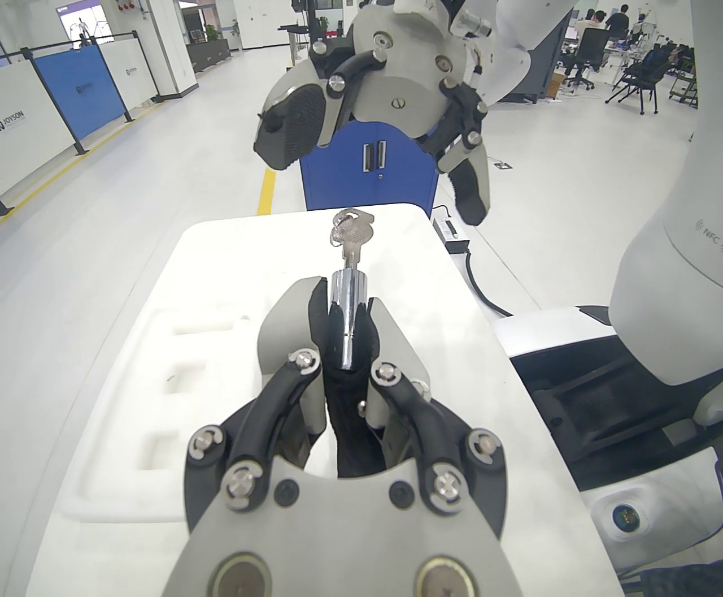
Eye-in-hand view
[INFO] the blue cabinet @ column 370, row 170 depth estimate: 1.162 m.
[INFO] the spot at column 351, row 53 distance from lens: 0.142 m.
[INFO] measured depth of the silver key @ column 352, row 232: 0.145 m.
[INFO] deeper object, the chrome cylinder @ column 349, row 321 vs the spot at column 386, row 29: The spot at column 386, row 29.
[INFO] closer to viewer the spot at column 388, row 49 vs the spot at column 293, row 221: The spot at column 388, row 49.
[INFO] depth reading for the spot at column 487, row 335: 0.414 m.
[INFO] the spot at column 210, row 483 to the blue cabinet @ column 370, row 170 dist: 1.269 m.
